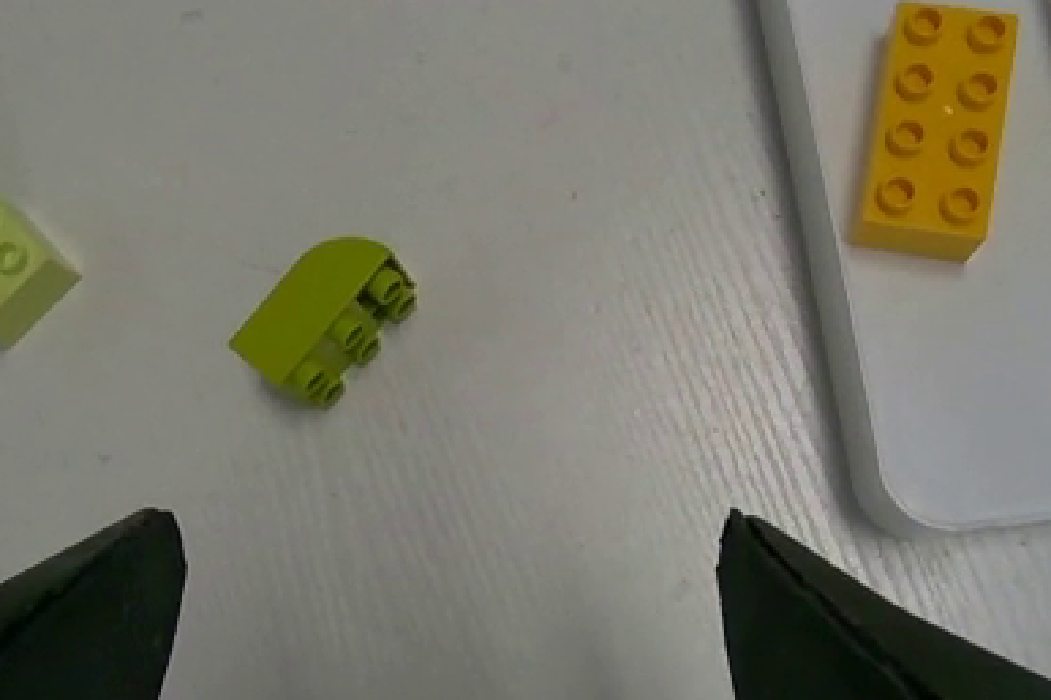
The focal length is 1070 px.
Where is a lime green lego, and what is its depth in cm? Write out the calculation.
Location: (344, 290)
Opposite edges: (272, 384), (386, 248)
Size in pixels = sqrt((386 - 272)**2 + (384 - 248)**2) = 177 px
Real size ~ 4.7 cm
Distance from the camera = focal length * real size / size in pixels = 1070 * 4.7 / 177 = 28.4 cm
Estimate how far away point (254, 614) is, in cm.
30.3
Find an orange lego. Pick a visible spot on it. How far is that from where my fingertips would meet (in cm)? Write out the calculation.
Where the fingertips would meet: at (448, 541), depth ~ 14.9 cm
Orange lego: at (948, 53), depth ~ 28.0 cm
Forward = object depth - fingertip depth = 28.0 - 14.9 = 13.1 cm
Right of the fingertips ~ 12.7 cm
Down from the fingertips ~ -11.4 cm
Distance = sqrt(forward**2 + right**2 + down**2) = sqrt(13.1**2 + 12.7**2 + (-11.4)**2) = 21.5 cm
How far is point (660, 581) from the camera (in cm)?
28.9
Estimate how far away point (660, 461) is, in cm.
29.4
